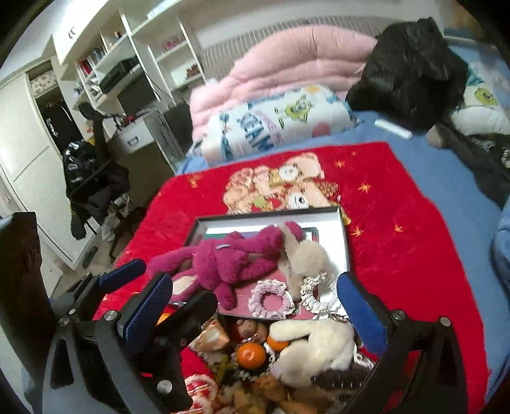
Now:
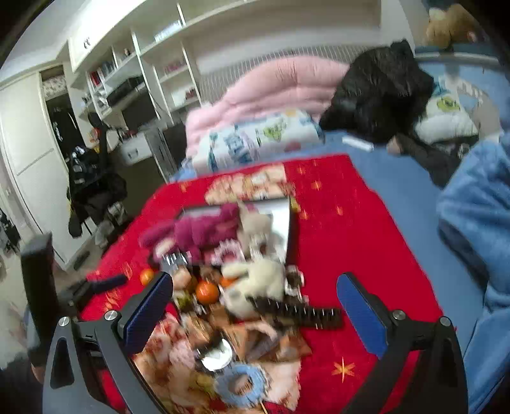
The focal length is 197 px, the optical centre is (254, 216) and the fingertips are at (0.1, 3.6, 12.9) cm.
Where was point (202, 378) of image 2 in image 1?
out of view
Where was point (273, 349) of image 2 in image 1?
out of view
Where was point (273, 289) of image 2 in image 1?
[340, 360]
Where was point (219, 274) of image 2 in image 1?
[264, 330]
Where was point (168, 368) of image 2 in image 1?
out of view
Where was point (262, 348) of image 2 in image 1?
out of view
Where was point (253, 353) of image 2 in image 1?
out of view
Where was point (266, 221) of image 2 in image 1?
[322, 256]
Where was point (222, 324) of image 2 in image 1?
[276, 401]
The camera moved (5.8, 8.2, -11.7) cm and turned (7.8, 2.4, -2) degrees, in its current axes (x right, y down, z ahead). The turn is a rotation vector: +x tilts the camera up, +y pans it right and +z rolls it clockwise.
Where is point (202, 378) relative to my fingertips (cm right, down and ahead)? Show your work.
In image 1: out of view, so can't triangulate
Depth by eye ≈ 19.0 cm
Right of the camera ≈ -7.0 cm
Down from the camera ≈ 21.8 cm
From the fingertips = (right, down, depth) − fingertips = (-7.0, 21.8, 19.0) − (0.1, 3.6, 12.9) = (-7.1, 18.2, 6.1) cm
Between the fingers? no
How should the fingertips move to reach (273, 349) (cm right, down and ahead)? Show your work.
In image 1: out of view, so can't triangulate
Depth by eye ≈ 19.3 cm
Right of the camera ≈ 2.3 cm
Down from the camera ≈ 15.8 cm
From the fingertips = (right, down, depth) − fingertips = (2.3, 15.8, 19.3) − (0.1, 3.6, 12.9) = (2.2, 12.2, 6.4) cm
Between the fingers? no
